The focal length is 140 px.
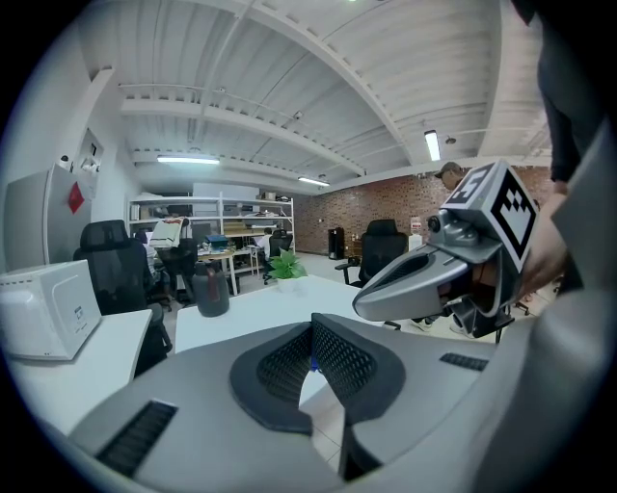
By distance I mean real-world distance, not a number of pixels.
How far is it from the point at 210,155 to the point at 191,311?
3615 millimetres

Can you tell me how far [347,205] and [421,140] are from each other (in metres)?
2.986

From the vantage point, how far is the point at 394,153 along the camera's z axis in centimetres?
296.7

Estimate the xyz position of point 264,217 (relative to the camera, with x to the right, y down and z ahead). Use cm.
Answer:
(-116.1, -69.5, 356.4)

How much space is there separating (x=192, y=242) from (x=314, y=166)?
146.60 inches

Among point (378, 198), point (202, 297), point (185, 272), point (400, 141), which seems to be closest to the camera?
point (202, 297)

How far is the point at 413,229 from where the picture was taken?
3.424m

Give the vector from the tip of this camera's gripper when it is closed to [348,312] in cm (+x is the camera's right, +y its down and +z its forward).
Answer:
(14.2, 21.5, 42.1)

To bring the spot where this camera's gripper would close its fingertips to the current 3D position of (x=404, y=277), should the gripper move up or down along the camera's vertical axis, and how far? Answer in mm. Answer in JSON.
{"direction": "up", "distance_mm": 25}

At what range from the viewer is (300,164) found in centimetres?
372.5

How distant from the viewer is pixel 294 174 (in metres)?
4.242

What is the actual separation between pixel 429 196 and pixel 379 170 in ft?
5.913

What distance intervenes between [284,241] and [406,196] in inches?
135.23

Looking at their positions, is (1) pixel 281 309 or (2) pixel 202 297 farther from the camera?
(1) pixel 281 309

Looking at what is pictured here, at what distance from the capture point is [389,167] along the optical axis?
12.495 feet

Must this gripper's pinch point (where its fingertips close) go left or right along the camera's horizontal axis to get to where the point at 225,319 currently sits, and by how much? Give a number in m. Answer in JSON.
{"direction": "left", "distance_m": 0.333}

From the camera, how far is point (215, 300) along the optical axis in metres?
0.439

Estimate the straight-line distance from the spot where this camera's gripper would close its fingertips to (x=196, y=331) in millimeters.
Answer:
535

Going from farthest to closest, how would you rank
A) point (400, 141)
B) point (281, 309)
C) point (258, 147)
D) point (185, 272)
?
point (258, 147)
point (400, 141)
point (185, 272)
point (281, 309)

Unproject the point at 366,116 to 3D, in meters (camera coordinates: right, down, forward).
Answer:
(0.939, -2.144, 1.860)

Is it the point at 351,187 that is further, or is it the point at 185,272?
the point at 351,187

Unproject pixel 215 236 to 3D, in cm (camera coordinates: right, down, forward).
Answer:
(-171.8, -14.5, 236.1)

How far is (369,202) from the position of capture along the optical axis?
427.0 centimetres

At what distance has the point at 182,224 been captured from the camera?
1.202 meters

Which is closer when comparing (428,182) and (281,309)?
(281,309)

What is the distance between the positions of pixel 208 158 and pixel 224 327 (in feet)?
9.932

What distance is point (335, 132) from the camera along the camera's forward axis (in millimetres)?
2369
